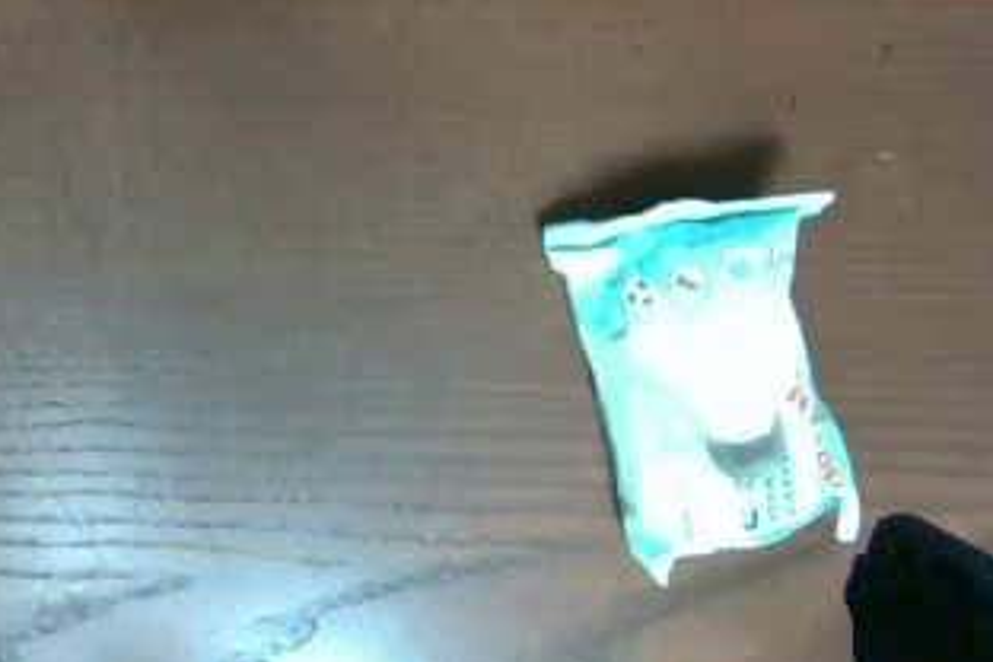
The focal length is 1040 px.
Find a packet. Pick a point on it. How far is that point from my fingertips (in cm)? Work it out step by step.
Where the fingertips would meet: at (335, 578), depth ≈ 9.5 cm
Packet: at (730, 450), depth ≈ 31.9 cm
Forward = object depth − fingertip depth = 31.9 − 9.5 = 22.4 cm
Right of the fingertips ≈ 12.0 cm
Down from the fingertips ≈ 4.0 cm
Total distance = √(forward² + right² + down²) = √(22.4² + 12.0² + 4.0²) = 25.7 cm
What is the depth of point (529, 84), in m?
0.324
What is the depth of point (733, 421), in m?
0.320
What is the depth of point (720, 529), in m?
0.320
